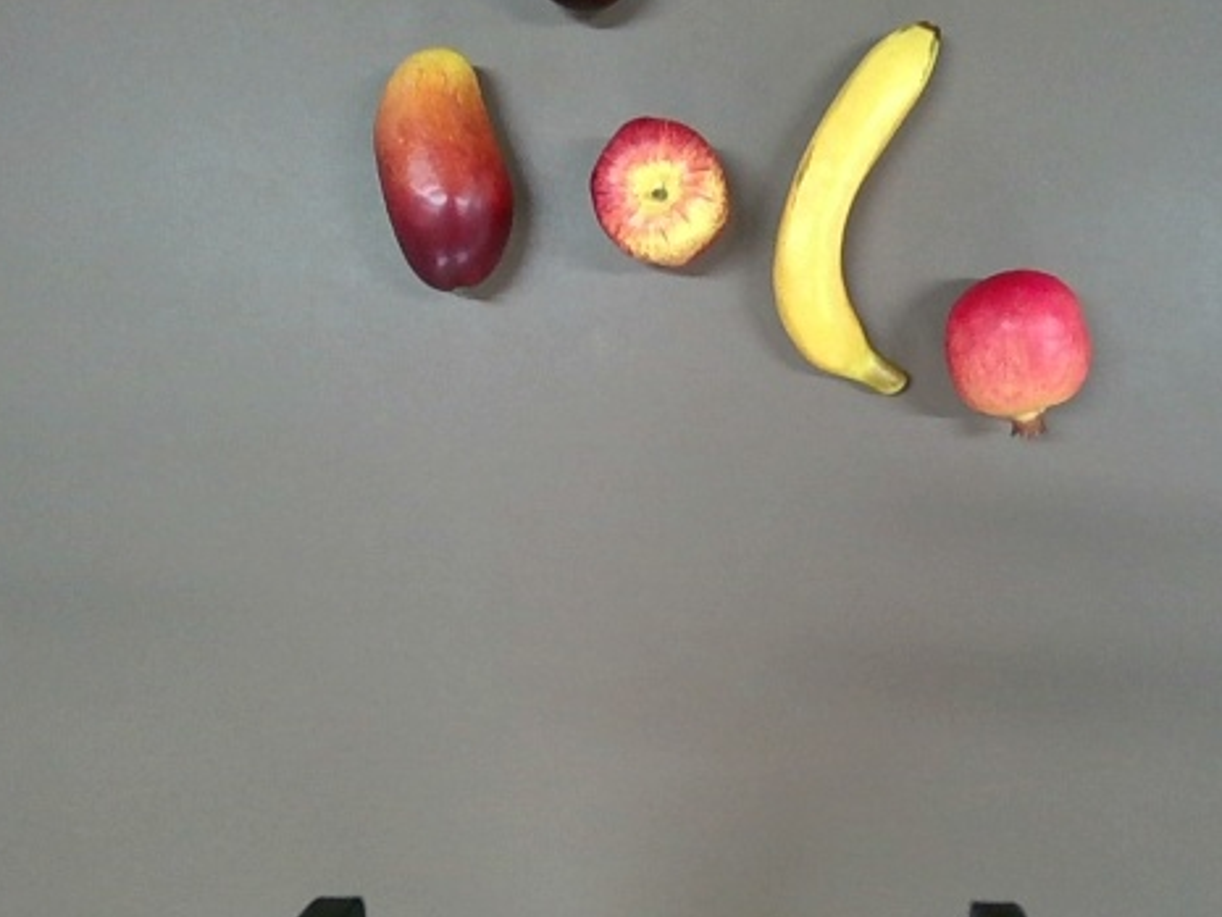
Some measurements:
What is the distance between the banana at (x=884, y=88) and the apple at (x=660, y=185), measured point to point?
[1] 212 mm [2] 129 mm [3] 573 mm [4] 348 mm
[2]
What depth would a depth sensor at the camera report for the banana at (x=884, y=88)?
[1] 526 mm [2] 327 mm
[1]
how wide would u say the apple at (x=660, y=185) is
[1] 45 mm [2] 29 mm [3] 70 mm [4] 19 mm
[3]
